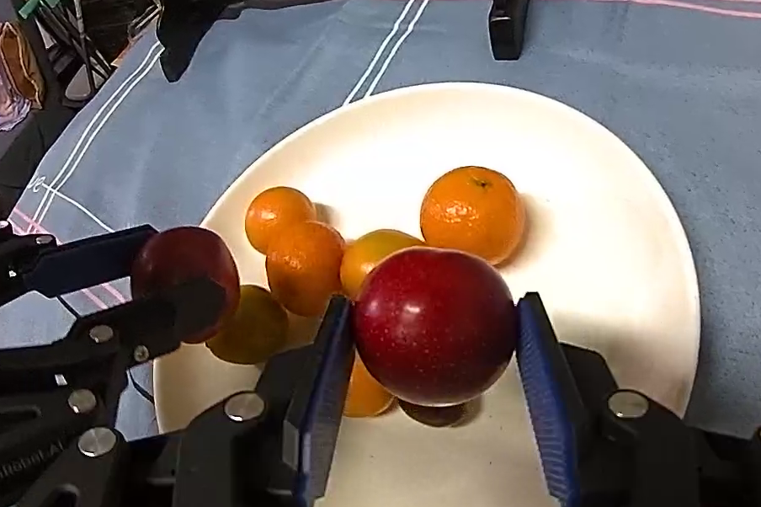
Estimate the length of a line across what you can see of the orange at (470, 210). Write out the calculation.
Physical size ≈ 4.5 cm
Opposite edges: (424, 197), (524, 226)
Apparent size = √((524 - 424)² + (226 - 197)²) = 104 px
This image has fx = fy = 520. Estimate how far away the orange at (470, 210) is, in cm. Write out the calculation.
Distance = focal length × physical size / apparent size = 520 × 4.5 / 104 = 22.5 cm
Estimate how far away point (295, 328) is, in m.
0.24
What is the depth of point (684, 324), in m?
0.17
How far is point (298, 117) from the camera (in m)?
0.35
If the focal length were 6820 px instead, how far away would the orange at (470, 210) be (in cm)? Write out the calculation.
Distance = focal length × physical size / apparent size = 6820 × 4.5 / 104 = 295.1 cm
